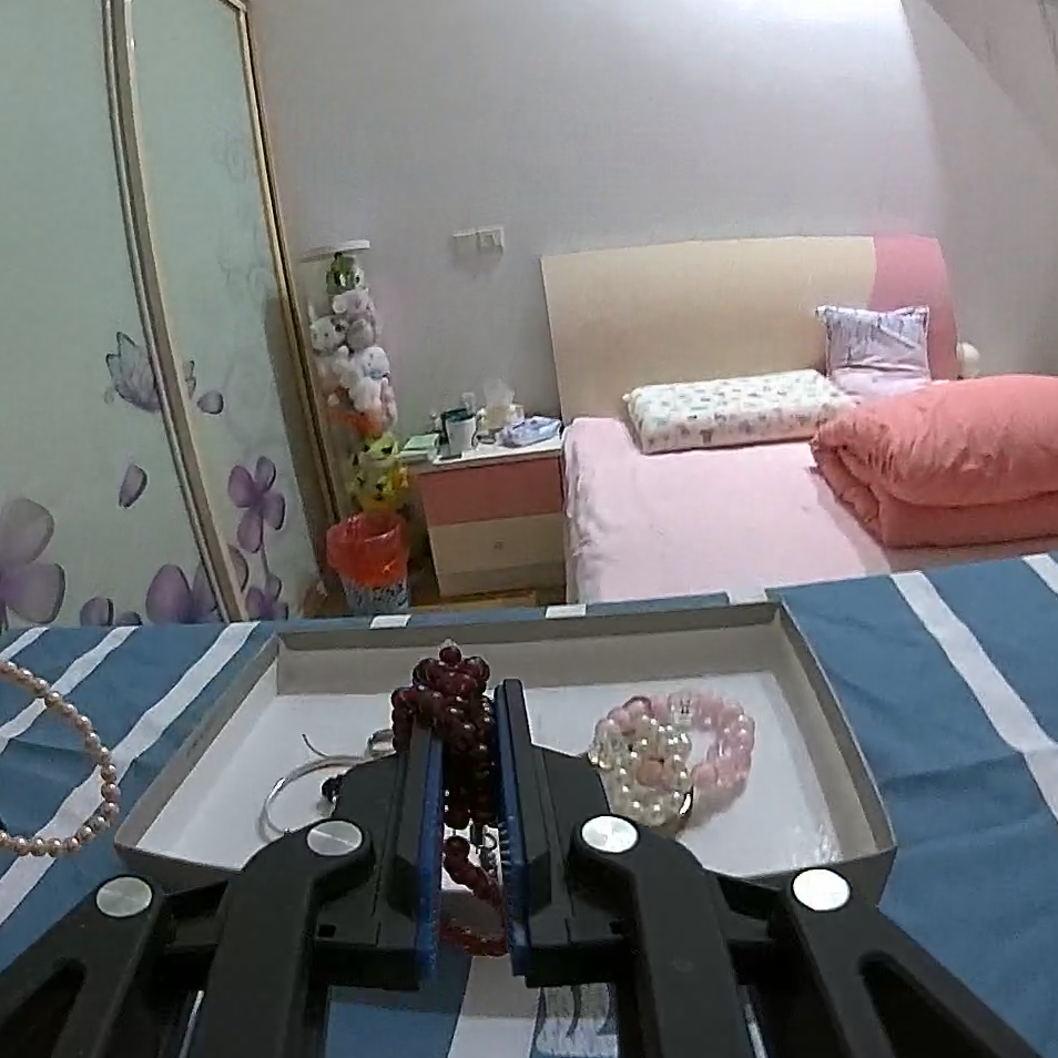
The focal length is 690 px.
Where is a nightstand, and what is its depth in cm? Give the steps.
Pixel: (492, 505)
Endpoints: (484, 444), (499, 590)
Size in pixels = sqrt((499 - 484)^2 + (590 - 444)^2) = 147 px
Actual size ≈ 47.0 cm
Distance = focal length * actual size / size in pixels = 690 * 47.0 / 147 = 220.6 cm
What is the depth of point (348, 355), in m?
2.144
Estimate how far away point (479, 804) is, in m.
0.112
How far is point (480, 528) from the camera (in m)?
2.136
